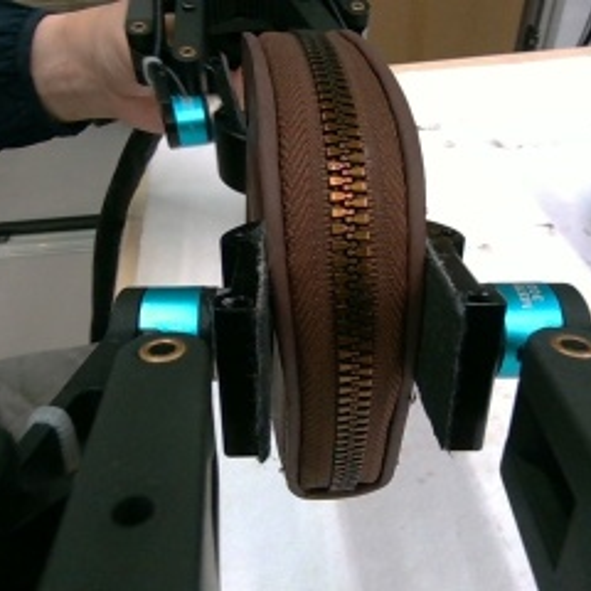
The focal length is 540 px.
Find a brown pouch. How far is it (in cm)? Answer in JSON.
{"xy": [336, 185], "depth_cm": 9.3}
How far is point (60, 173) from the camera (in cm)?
203.2
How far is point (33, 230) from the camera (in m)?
1.748
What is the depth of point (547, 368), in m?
0.071
